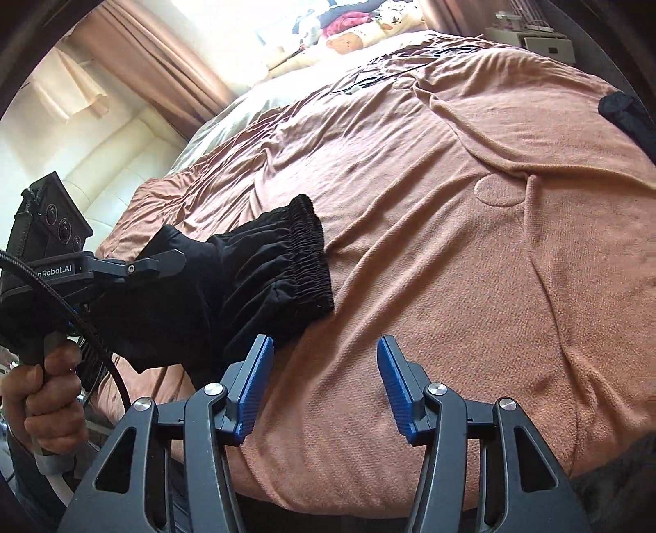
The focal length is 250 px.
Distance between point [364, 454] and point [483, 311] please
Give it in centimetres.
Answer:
Looks like 14.2 centimetres.
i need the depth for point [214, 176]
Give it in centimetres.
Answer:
That's 70.2 centimetres.
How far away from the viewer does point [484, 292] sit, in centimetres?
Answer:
It's roughly 18.0 centimetres from the lens.
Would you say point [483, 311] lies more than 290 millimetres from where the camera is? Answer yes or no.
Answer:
No.
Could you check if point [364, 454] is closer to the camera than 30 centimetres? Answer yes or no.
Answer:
Yes.
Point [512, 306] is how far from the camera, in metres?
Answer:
Somewhere near 0.160 metres.
